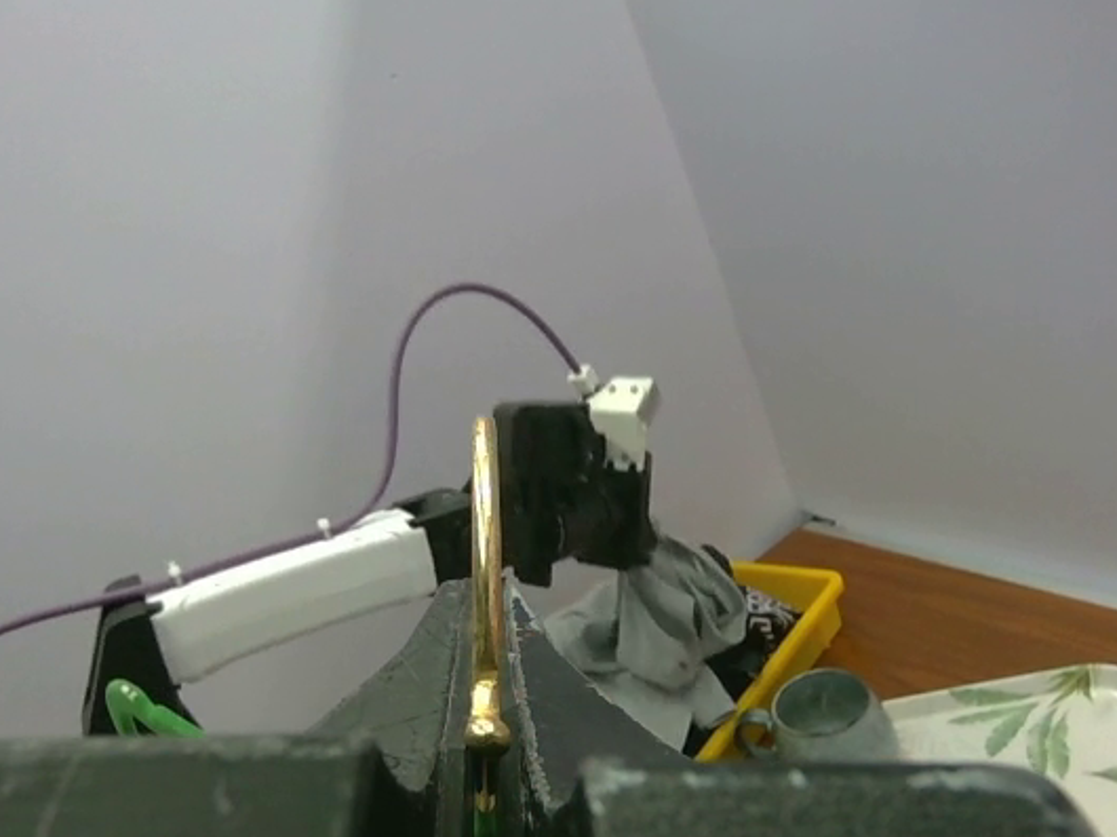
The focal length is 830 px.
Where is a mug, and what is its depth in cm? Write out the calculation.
Pixel: (825, 717)
Opposite edges: (742, 714), (886, 714)
Size in the image = 886 - 742 = 144 px
Actual size: about 11.9 cm
Depth = focal length * actual size / size in the image = 830 * 11.9 / 144 = 68.6 cm
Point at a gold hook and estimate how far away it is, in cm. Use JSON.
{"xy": [487, 616], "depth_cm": 12.1}
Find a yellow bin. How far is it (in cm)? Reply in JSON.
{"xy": [810, 591], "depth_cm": 89.5}
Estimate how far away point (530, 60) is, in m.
0.865
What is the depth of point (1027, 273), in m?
0.699
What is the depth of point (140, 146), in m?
0.729
